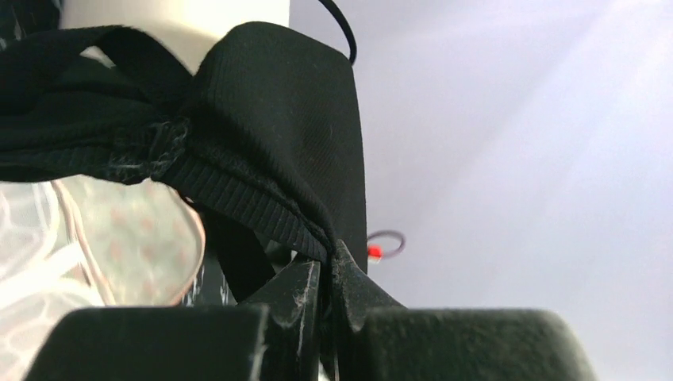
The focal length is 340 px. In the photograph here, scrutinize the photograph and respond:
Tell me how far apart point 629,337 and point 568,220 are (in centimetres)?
25.4

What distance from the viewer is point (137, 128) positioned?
0.329ft

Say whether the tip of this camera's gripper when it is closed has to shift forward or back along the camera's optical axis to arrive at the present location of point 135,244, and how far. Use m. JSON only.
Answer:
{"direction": "forward", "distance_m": 0.336}

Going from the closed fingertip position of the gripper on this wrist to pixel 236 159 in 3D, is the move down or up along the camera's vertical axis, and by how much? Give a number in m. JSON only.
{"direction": "up", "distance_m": 0.029}

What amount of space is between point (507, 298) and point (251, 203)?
76.9 centimetres

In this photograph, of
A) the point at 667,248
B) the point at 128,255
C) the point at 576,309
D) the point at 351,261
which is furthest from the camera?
the point at 576,309

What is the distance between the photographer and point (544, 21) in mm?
616

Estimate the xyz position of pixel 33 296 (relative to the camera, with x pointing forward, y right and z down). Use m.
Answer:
(0.344, -0.301, 0.104)

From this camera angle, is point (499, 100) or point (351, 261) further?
point (499, 100)

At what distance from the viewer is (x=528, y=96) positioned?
64.5cm

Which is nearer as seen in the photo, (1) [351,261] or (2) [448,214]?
(1) [351,261]

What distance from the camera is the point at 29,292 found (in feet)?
1.106

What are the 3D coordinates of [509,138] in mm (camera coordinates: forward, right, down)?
(668, 350, -108)

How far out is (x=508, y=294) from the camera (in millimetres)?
721

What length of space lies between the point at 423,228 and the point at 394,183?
11.7 centimetres

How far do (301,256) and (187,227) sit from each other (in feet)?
1.702

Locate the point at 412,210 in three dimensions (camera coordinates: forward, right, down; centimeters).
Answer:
(75.6, 18.0, 3.7)

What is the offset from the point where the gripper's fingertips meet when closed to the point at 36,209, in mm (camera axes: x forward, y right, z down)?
(197, -299, -2)

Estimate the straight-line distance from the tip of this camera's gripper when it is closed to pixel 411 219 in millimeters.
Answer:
639

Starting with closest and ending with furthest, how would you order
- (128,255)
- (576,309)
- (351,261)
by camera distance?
(351,261) < (128,255) < (576,309)

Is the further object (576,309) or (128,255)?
(576,309)

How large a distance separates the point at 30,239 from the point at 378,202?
0.597 meters

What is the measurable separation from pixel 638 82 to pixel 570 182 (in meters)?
0.192

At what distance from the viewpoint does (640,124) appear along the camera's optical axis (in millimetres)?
581

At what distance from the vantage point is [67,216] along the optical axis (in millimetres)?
376

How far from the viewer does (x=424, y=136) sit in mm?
719

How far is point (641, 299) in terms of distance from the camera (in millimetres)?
627
